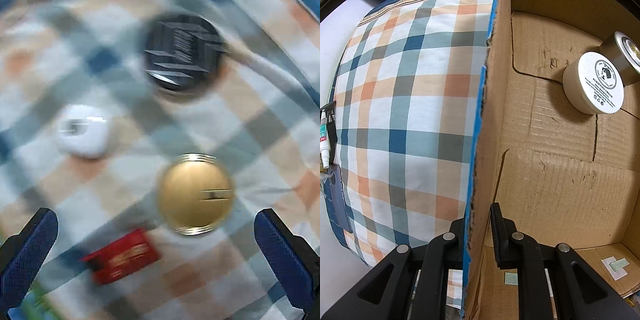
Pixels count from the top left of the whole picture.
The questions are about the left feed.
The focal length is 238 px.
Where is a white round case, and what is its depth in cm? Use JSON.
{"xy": [83, 131], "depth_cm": 21.2}
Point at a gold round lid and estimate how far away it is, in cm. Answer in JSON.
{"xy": [195, 193], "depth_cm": 18.8}
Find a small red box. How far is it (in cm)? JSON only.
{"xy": [124, 256], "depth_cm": 20.2}
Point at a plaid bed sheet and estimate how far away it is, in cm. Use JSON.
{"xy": [292, 150], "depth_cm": 19.1}
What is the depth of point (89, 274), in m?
0.207
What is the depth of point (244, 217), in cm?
19.2
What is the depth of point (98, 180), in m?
0.216
